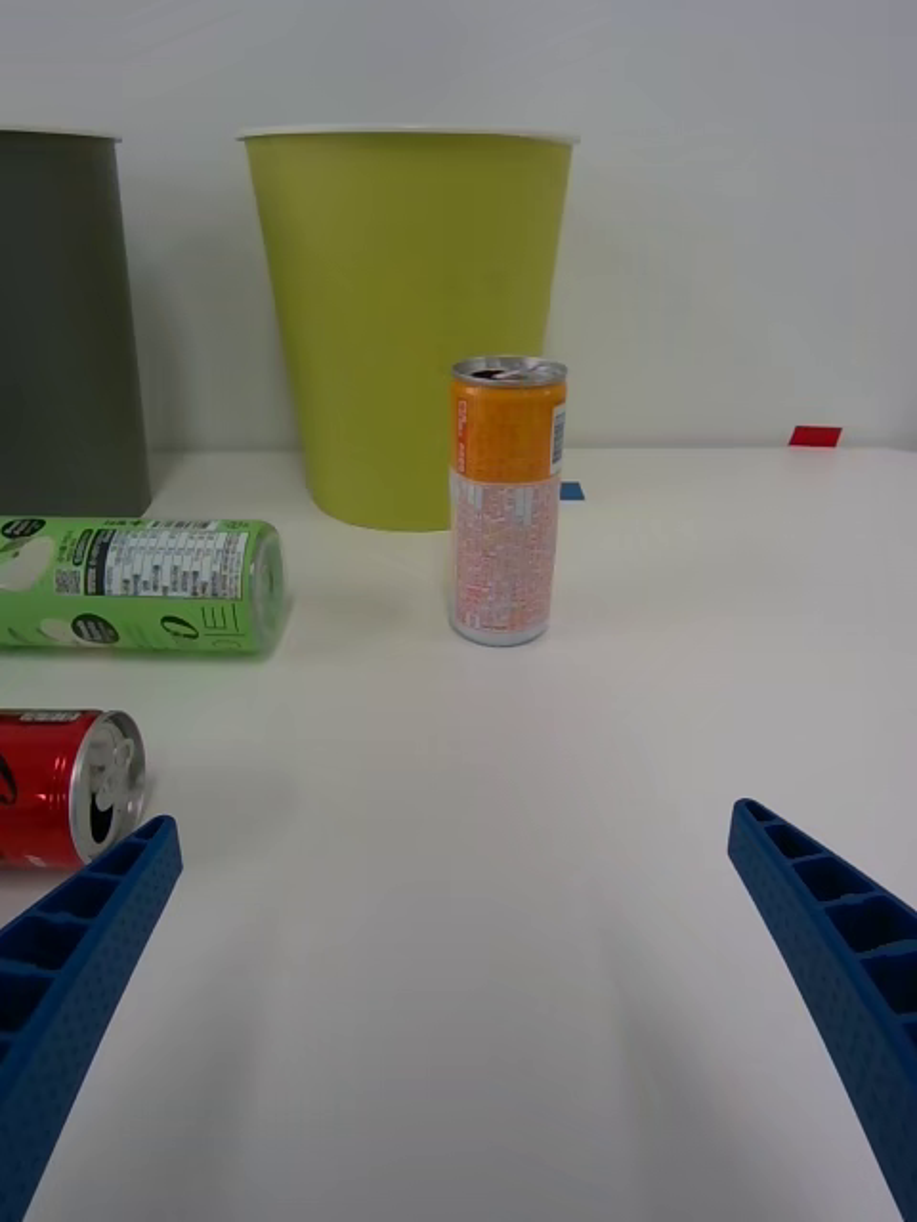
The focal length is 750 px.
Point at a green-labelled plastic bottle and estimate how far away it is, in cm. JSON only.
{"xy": [144, 583], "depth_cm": 33.6}
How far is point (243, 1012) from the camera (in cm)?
21.3
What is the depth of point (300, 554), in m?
0.471
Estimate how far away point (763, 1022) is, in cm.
21.2
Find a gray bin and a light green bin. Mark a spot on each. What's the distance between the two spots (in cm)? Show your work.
Gray bin: at (69, 325), depth ≈ 42.9 cm
Light green bin: at (413, 325), depth ≈ 42.5 cm
Gap across the image ≈ 19.9 cm
Depth gap = 42.9 - 42.5 = 0.4 cm
Total distance = √(gap across the image² + depth gap²) = √(19.9² + 0.4²) = 19.9 cm
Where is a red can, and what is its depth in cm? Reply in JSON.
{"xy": [69, 785], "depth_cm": 22.9}
